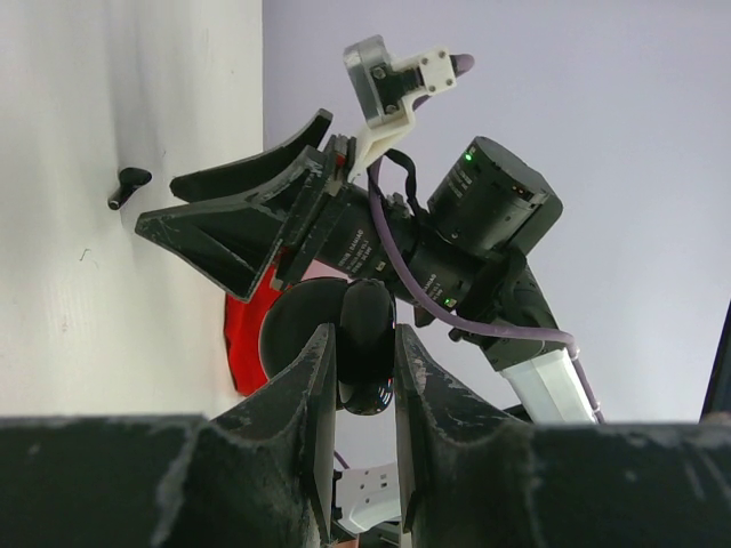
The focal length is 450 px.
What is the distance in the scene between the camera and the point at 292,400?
85mm

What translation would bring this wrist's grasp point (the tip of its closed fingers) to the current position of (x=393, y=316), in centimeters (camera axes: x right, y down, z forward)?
(0.9, -0.4, 0.1)

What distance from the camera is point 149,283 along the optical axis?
0.30m

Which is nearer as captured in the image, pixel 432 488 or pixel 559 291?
pixel 432 488

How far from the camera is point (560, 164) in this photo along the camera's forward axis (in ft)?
2.57

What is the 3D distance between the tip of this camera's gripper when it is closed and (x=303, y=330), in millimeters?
26

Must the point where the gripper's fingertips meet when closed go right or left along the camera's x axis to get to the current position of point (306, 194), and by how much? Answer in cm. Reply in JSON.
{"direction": "left", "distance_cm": 3.2}

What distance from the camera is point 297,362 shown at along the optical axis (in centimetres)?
10.7

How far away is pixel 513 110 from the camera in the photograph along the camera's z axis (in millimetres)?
759

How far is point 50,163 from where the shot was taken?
197 millimetres

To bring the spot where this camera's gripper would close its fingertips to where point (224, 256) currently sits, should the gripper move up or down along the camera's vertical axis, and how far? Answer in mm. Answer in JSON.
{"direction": "up", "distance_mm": 29}

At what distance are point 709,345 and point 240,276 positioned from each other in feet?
3.20

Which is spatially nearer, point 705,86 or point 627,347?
point 705,86

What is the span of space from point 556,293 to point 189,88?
28.11 inches

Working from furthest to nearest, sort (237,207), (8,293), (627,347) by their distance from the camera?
(627,347) > (237,207) > (8,293)

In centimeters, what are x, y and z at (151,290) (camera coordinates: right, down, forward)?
(-15.4, 1.2, 30.8)

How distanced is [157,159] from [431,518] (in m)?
0.31

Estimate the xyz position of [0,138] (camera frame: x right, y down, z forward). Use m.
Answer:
(-0.143, -0.051, 0.169)

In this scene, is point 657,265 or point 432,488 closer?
point 432,488

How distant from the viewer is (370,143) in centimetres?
24.4

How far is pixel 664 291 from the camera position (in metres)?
0.85

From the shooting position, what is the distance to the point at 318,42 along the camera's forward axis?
724 mm

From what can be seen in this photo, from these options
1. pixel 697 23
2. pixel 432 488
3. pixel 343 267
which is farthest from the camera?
pixel 697 23

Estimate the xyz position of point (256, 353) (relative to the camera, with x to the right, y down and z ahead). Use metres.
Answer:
(-0.142, 0.098, 0.544)

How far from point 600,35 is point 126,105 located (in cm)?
76.8

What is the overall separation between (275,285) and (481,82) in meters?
0.62

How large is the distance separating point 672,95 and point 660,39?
0.310 feet
